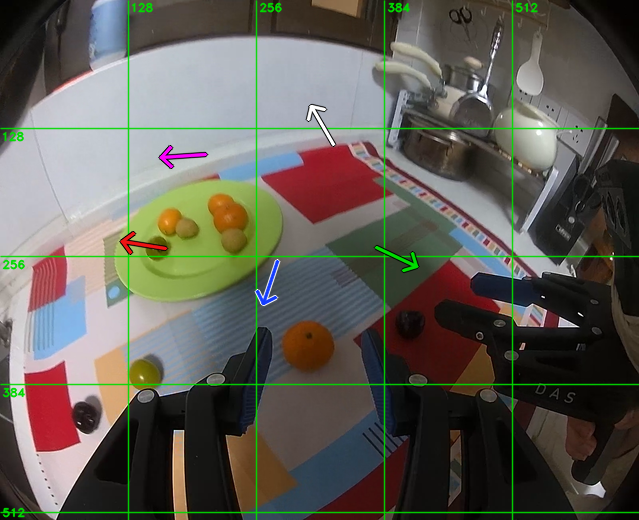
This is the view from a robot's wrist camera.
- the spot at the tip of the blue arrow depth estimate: 229 mm
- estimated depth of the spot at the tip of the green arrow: 283 mm
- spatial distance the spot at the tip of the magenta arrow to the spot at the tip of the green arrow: 396 mm
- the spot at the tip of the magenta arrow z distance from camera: 289 mm
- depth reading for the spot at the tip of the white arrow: 388 mm
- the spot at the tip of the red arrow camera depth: 238 mm
